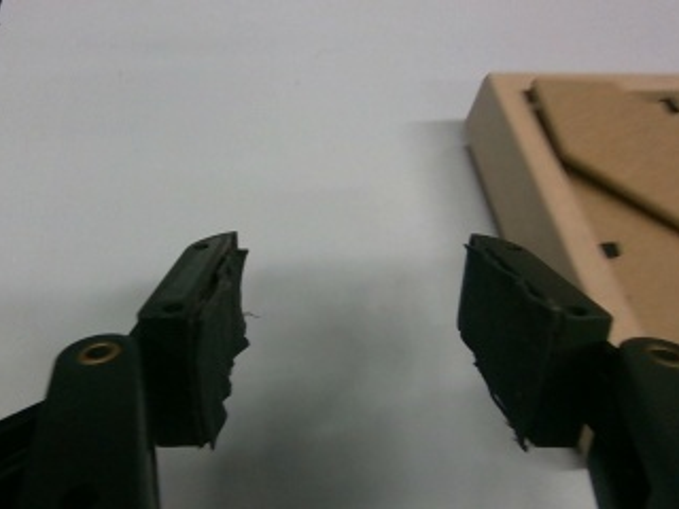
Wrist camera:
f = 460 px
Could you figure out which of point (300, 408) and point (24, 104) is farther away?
Point (24, 104)
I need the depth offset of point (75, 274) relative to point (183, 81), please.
-5.1 centimetres
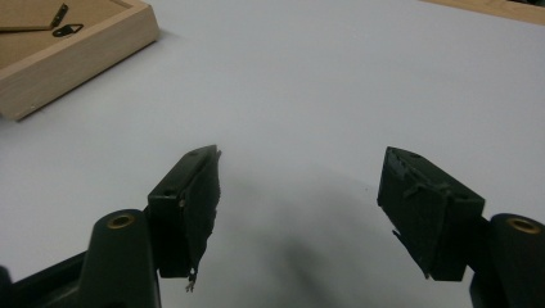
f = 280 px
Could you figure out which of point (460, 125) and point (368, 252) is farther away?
Point (460, 125)
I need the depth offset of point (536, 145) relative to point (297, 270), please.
4.7 centimetres
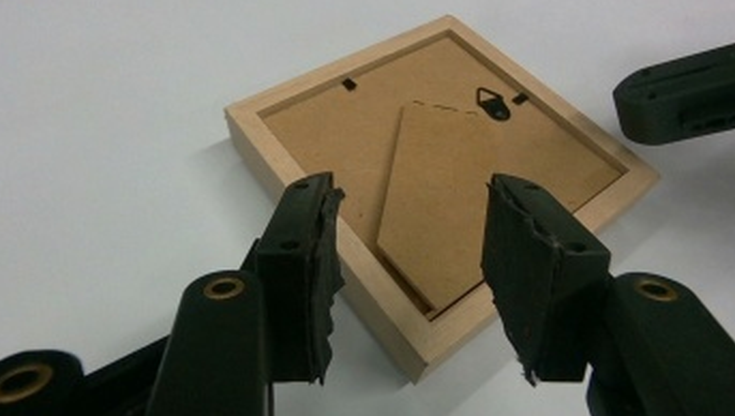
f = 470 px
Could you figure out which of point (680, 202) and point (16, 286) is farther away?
Point (680, 202)
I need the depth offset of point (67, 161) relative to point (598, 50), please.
-6.7 centimetres
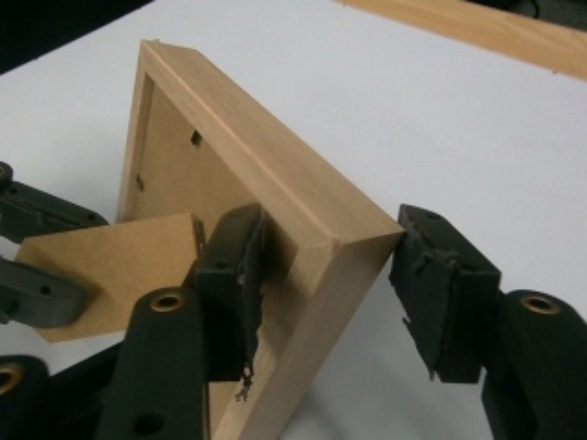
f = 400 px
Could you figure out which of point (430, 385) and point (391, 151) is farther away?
Point (391, 151)
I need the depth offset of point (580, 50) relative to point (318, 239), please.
24.3 centimetres
